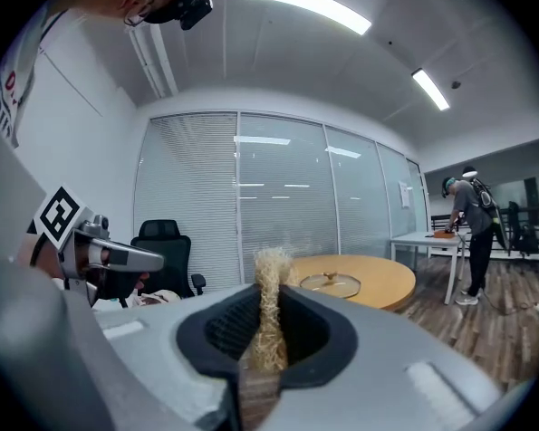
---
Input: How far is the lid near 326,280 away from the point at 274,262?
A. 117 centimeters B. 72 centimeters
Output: B. 72 centimeters
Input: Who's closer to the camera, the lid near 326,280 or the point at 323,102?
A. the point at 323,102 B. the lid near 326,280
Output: B. the lid near 326,280
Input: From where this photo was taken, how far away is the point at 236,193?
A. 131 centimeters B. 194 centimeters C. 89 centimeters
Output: A. 131 centimeters
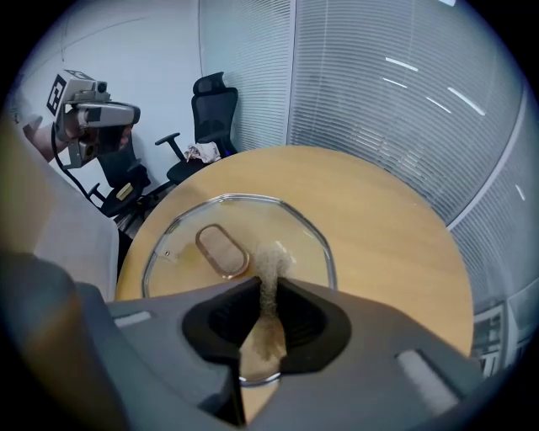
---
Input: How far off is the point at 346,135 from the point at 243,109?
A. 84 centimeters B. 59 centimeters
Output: A. 84 centimeters
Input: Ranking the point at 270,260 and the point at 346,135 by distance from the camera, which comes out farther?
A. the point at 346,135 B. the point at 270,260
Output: A. the point at 346,135
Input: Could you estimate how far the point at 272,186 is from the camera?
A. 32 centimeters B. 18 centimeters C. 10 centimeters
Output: A. 32 centimeters
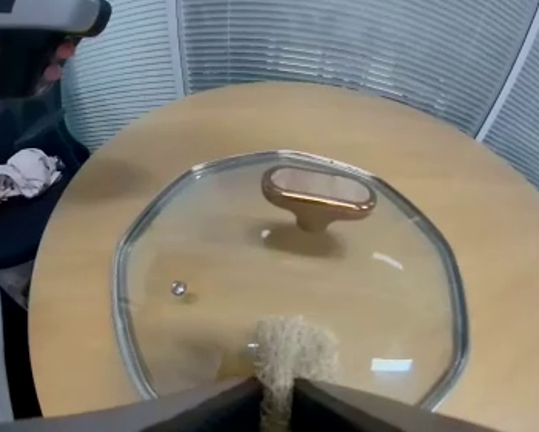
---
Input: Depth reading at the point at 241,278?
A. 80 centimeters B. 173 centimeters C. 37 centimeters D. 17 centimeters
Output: D. 17 centimeters
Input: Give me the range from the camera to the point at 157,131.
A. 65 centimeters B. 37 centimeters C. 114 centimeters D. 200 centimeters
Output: B. 37 centimeters
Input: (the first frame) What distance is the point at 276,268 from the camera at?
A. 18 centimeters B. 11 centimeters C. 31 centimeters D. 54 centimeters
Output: B. 11 centimeters
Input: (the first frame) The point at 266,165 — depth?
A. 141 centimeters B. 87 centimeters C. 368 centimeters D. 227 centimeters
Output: A. 141 centimeters
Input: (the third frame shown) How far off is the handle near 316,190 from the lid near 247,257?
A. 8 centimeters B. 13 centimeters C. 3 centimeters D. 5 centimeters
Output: A. 8 centimeters
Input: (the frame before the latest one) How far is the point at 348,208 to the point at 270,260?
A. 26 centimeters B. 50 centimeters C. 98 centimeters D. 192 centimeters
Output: A. 26 centimeters
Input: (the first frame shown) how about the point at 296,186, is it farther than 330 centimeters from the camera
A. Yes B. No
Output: B. No
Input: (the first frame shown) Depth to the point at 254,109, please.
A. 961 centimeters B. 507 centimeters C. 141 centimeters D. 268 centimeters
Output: C. 141 centimeters
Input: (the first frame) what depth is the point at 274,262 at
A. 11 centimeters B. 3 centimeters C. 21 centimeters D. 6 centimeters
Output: A. 11 centimeters
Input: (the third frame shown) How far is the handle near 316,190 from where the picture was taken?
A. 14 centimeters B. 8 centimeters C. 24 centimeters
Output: A. 14 centimeters
